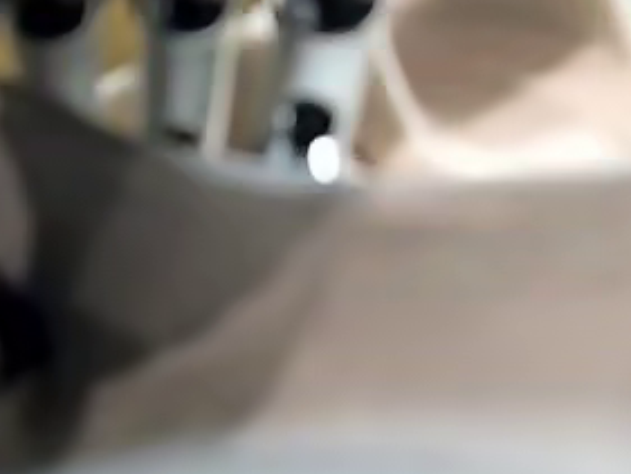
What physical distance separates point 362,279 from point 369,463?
0.086 feet

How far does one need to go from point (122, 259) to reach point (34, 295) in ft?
0.05

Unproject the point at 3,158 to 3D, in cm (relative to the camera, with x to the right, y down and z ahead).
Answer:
(-4.6, -1.2, 10.0)

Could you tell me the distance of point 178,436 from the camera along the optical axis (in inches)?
4.04

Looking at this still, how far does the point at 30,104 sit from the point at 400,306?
6.1 cm

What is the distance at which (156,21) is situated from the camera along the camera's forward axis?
0.360 feet

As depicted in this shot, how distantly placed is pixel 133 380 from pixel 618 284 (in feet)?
0.23

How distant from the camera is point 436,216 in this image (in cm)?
10.9

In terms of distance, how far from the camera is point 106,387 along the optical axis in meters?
0.11

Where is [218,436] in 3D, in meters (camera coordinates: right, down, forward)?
(-0.014, 0.030, 0.103)

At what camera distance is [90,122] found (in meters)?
0.10

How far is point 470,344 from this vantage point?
109 mm

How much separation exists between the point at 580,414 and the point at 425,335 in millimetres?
22

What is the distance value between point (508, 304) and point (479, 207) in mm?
14

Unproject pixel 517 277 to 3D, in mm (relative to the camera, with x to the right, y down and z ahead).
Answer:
(27, 6, 110)

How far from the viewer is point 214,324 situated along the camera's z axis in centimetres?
10.8

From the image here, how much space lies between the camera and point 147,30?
0.365 feet

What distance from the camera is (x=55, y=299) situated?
4.15 inches
